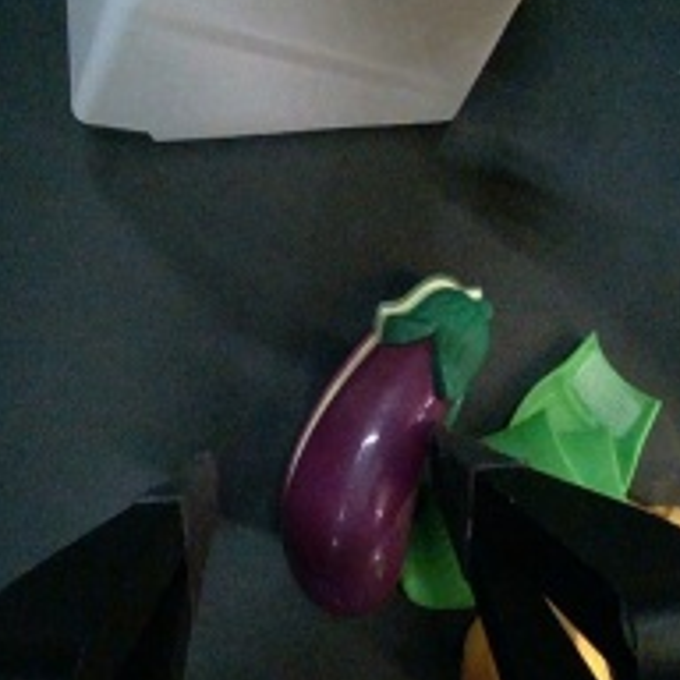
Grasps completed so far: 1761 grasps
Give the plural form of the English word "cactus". The plural of "cactus" is "cacti", though "cactuses" is also accepted.
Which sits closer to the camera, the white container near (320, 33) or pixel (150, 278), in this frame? the white container near (320, 33)
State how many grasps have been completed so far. 1761 grasps have been completed so far.
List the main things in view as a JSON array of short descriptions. ["toy eggplant", "pale grey or white container", "bright green angular object", "black gripper jaws", "dark tabletop"]
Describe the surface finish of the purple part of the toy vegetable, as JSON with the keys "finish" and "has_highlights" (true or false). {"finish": "smooth and glossy", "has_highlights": true}
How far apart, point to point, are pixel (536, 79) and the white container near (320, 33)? 7.9 cm
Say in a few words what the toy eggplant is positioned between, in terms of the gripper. Between the two gripper jaws
